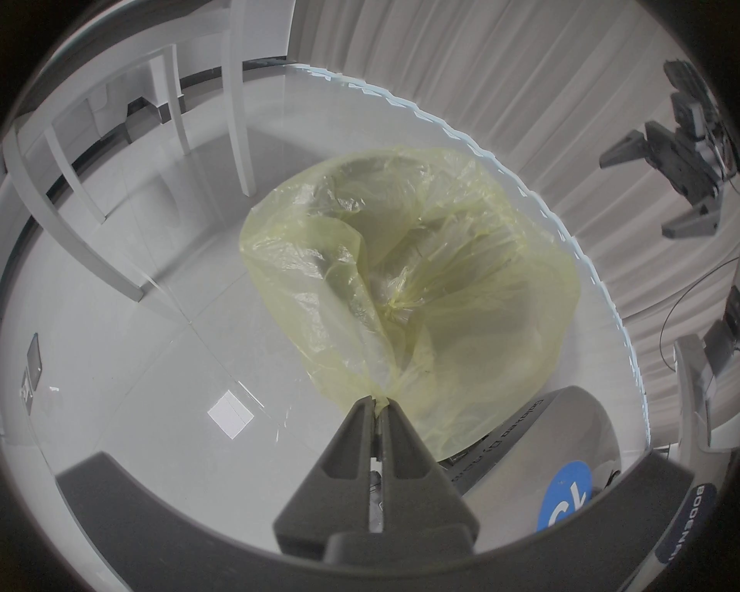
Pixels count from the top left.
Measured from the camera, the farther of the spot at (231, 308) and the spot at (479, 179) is the spot at (231, 308).
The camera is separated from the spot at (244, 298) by 31 cm.
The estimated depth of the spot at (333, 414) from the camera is 29 cm.
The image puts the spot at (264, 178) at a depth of 42 cm.
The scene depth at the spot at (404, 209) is 20 cm.
